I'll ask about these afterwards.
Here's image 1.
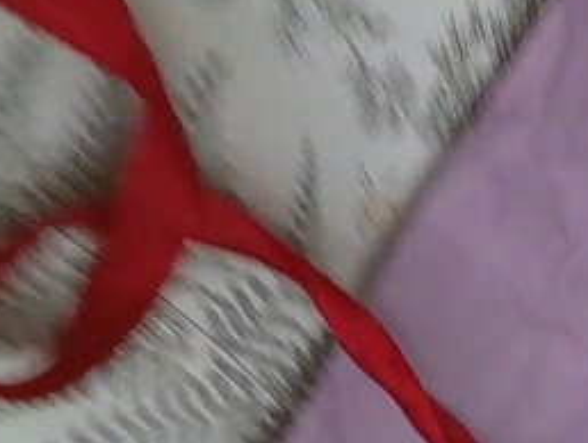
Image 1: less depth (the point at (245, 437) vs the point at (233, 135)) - The point at (233, 135)
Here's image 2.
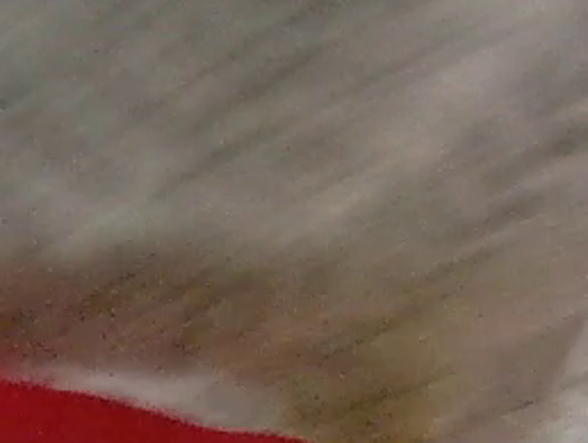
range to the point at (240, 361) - 69 millimeters
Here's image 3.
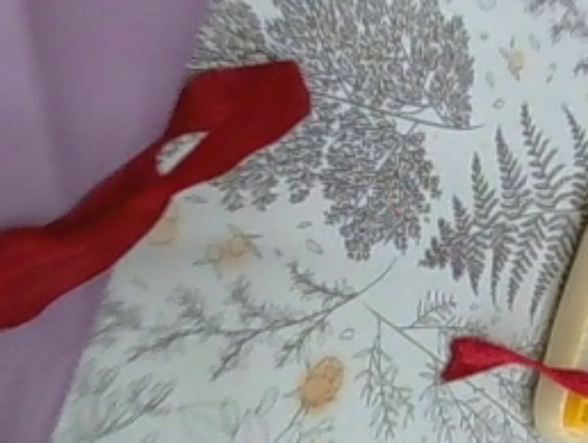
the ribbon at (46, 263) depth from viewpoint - 229 millimeters
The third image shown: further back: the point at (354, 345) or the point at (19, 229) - The point at (354, 345)
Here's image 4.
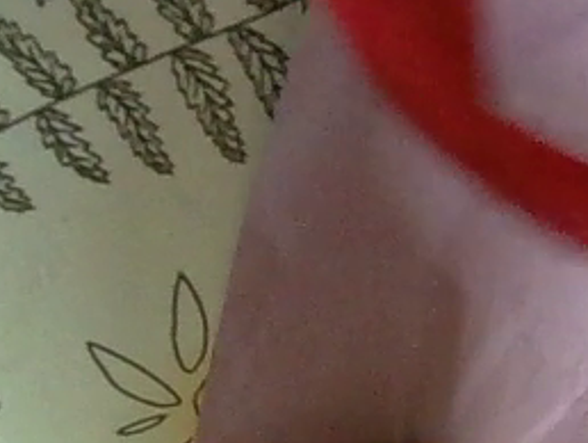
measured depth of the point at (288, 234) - 75 millimeters
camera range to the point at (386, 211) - 76 millimeters
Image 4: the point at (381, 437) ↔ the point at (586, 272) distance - 26 millimeters
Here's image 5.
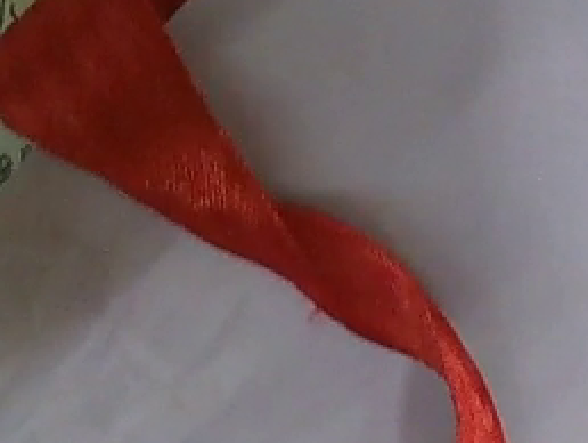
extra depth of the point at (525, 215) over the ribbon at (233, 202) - 41 millimeters
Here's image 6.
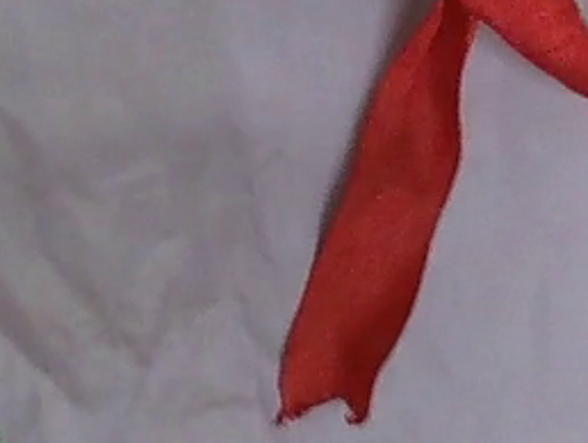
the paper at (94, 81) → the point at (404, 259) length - 61 millimeters
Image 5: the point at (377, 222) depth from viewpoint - 134 millimeters
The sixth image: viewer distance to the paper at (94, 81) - 146 millimeters
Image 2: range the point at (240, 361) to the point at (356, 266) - 13 millimeters
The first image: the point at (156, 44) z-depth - 189 millimeters
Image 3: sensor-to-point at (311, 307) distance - 328 millimeters
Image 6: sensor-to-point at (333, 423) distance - 170 millimeters
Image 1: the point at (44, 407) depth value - 211 millimeters
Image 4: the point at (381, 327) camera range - 82 millimeters
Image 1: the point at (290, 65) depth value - 200 millimeters
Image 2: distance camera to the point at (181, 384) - 70 millimeters
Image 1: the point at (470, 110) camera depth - 220 millimeters
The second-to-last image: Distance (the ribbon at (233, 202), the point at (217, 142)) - 7 millimeters
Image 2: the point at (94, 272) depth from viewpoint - 57 millimeters
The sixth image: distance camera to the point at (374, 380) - 167 millimeters
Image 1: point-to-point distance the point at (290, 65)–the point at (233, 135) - 20 millimeters
